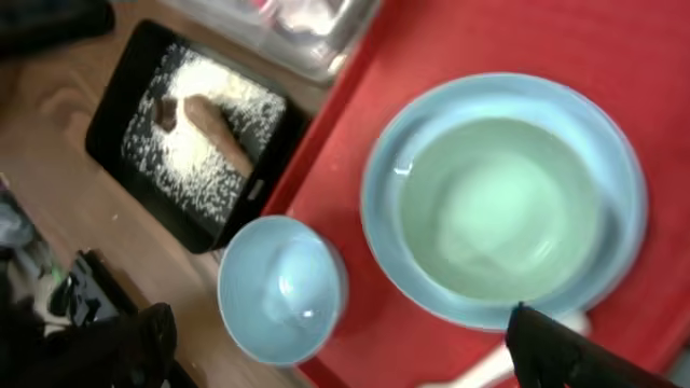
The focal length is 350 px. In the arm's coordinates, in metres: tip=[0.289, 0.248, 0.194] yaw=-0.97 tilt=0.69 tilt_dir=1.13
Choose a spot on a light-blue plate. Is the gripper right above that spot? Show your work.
Light-blue plate: pixel (523, 97)
Where the gripper would land: (433, 277)
Offset right in the image: about 0.068 m
Offset up in the image: about 0.131 m
Image right, in the arm's axes = (cos(yaw), sin(yaw)) = (cos(-0.97), sin(-0.97)) = (0.565, -0.825)
Image up, in the arm's axes = (-sin(yaw), cos(yaw)) = (0.825, 0.565)
Move = offset right * image right + offset up * image up = 0.068 * (0.565, -0.825) + 0.131 * (0.825, 0.565) = (0.146, 0.018) m
Goal = tip + move = (0.289, 0.248) + (0.146, 0.018) = (0.435, 0.266) m
Distance to move = sqrt(0.146^2 + 0.018^2) = 0.147 m
Lined up (within 0.02 m)? 0.147 >= 0.02, so no
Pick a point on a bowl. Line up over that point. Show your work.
Bowl: pixel (480, 98)
Where the gripper would land: (433, 277)
Offset right in the image: about 0.037 m
Offset up in the image: about 0.137 m
Image right, in the arm's axes = (cos(yaw), sin(yaw)) = (cos(-0.97), sin(-0.97)) = (0.565, -0.825)
Image up, in the arm's axes = (-sin(yaw), cos(yaw)) = (0.825, 0.565)
Move = offset right * image right + offset up * image up = 0.037 * (0.565, -0.825) + 0.137 * (0.825, 0.565) = (0.134, 0.047) m
Goal = tip + move = (0.289, 0.248) + (0.134, 0.047) = (0.423, 0.295) m
Distance to move = sqrt(0.134^2 + 0.047^2) = 0.142 m
Lined up before moving (within 0.02 m)? 0.142 >= 0.02, so no
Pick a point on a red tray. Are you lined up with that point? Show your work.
Red tray: pixel (607, 46)
Where the gripper would land: (433, 277)
Offset right in the image: about 0.125 m
Offset up in the image: about 0.163 m
Image right, in the arm's axes = (cos(yaw), sin(yaw)) = (cos(-0.97), sin(-0.97)) = (0.565, -0.825)
Image up, in the arm's axes = (-sin(yaw), cos(yaw)) = (0.825, 0.565)
Move = offset right * image right + offset up * image up = 0.125 * (0.565, -0.825) + 0.163 * (0.825, 0.565) = (0.205, -0.011) m
Goal = tip + move = (0.289, 0.248) + (0.205, -0.011) = (0.494, 0.237) m
Distance to move = sqrt(0.205^2 + (-0.011)^2) = 0.205 m
Lined up (within 0.02 m)? 0.205 >= 0.02, so no
